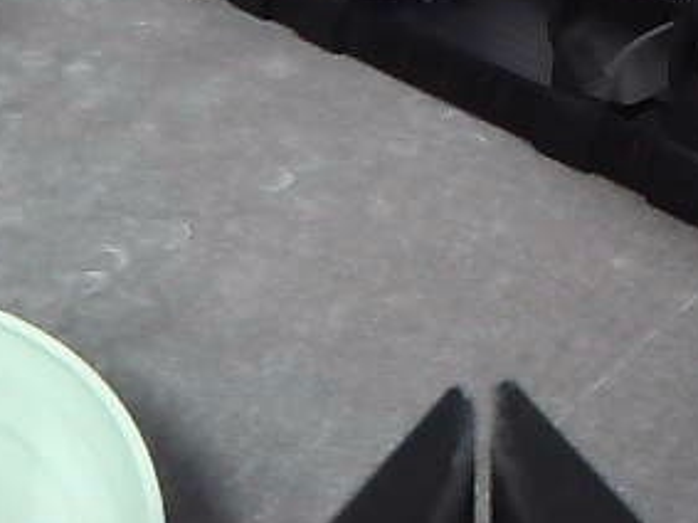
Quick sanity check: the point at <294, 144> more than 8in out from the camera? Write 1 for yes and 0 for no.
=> 1
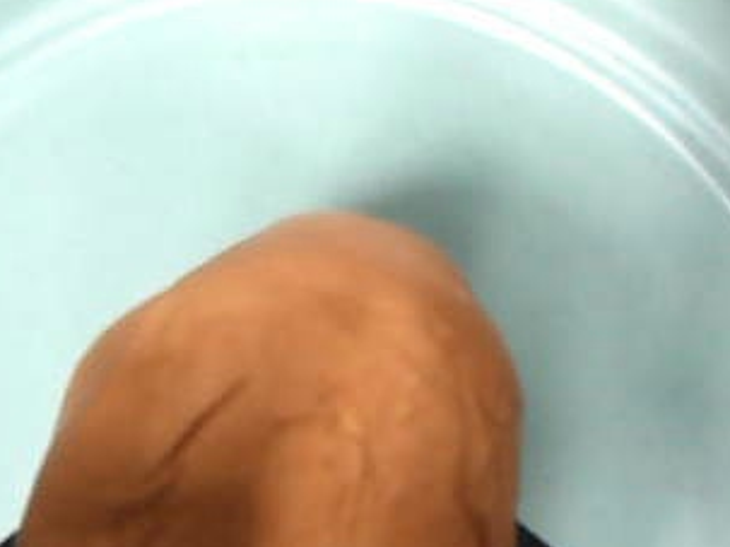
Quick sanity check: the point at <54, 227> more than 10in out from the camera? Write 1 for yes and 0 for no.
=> 0
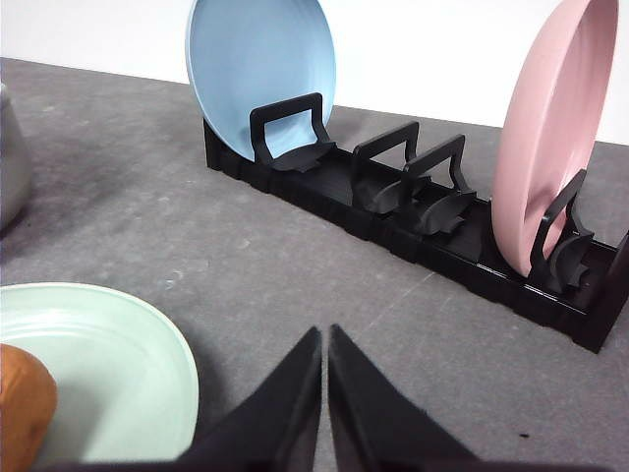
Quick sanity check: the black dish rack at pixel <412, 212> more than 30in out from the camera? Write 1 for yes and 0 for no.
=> 0
